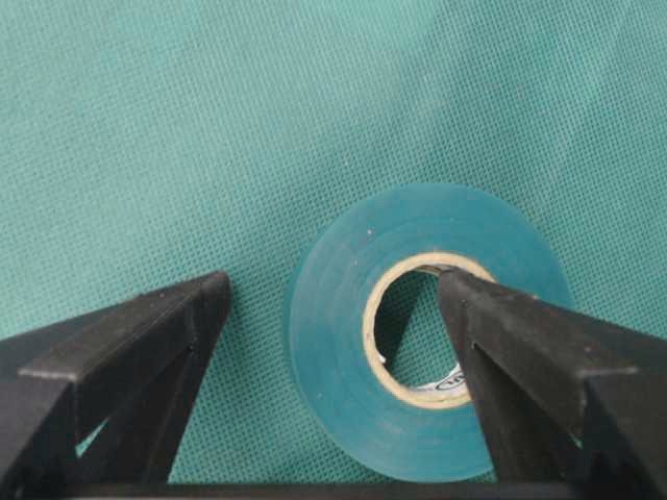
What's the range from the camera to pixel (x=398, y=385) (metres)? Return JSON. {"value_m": 0.151}
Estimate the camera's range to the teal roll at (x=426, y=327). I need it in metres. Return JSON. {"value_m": 0.172}
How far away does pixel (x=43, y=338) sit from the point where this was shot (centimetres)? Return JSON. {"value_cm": 10.1}
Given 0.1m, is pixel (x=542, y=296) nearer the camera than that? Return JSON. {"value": false}
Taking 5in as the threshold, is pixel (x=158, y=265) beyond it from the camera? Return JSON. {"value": true}
